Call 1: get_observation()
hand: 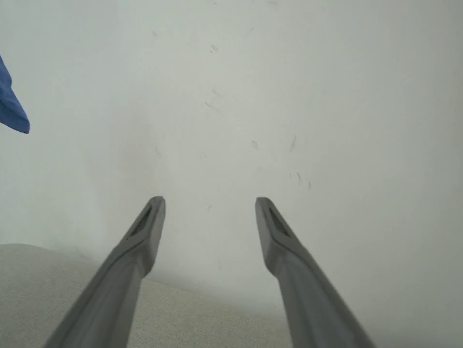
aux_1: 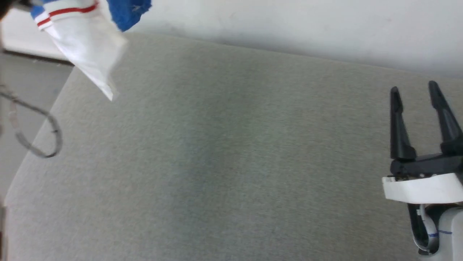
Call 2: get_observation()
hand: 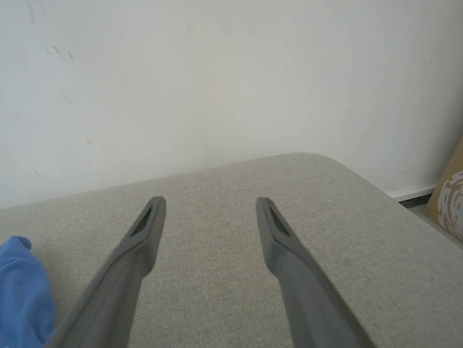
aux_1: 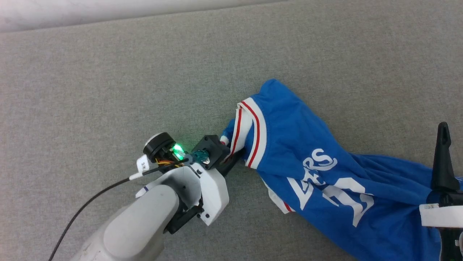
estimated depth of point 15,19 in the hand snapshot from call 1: 547 millimeters.
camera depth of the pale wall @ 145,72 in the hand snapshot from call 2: 418 millimeters.
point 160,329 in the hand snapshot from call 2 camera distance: 184 millimeters.
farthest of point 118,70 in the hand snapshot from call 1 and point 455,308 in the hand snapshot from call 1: Point 118,70 in the hand snapshot from call 1.
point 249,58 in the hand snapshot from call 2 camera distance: 448 millimeters.
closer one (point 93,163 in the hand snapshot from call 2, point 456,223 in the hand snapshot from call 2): Point 93,163 in the hand snapshot from call 2.
